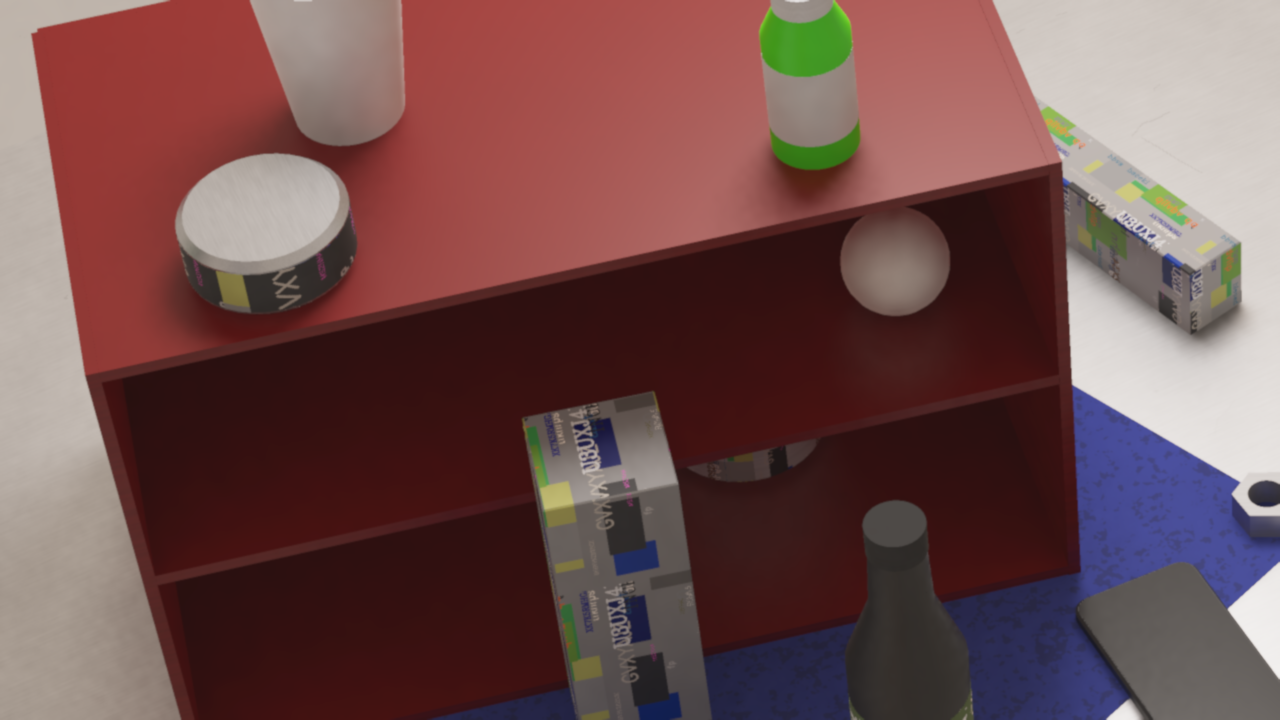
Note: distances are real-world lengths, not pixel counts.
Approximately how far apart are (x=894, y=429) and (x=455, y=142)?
0.36 metres

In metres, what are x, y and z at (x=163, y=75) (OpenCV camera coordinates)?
(-0.246, -0.147, 2.136)

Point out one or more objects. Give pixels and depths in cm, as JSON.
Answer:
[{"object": "bottle", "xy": [904, 629], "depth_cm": 197.3}]

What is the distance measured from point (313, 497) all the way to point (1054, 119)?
54.9 centimetres

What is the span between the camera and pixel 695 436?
211.3cm

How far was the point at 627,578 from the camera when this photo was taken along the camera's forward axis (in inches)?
80.75

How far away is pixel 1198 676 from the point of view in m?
2.15

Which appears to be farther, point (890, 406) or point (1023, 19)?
point (1023, 19)

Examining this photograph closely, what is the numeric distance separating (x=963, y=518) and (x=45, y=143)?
26.28 inches

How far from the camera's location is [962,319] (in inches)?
84.77

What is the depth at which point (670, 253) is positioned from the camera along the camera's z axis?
200.5 centimetres

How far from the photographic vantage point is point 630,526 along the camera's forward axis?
202.6 centimetres

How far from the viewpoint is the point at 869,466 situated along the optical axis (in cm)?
228.5

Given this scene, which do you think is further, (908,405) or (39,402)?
(39,402)

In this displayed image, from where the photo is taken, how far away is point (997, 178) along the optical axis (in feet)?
6.61

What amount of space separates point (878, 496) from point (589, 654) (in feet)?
0.83

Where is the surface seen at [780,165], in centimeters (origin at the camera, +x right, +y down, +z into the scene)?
(6.9, -9.6, 203.6)

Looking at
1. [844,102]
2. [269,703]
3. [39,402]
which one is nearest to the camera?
[844,102]
